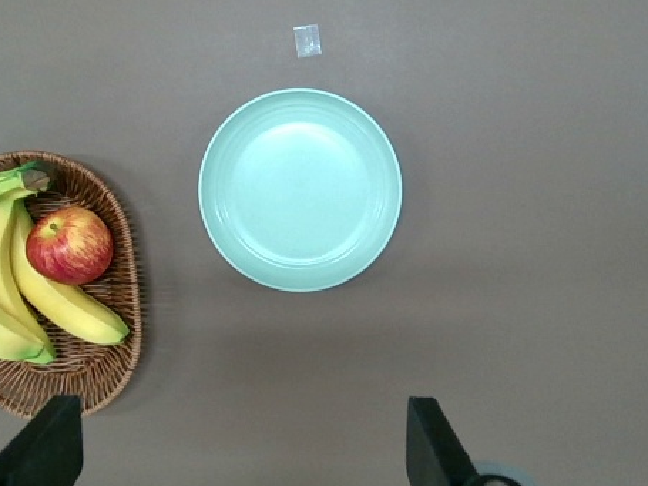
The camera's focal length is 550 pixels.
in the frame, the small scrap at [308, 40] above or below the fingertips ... above
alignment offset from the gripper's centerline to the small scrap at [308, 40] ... 37 millimeters right; 185 millimeters up
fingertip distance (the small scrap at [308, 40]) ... 439 millimeters
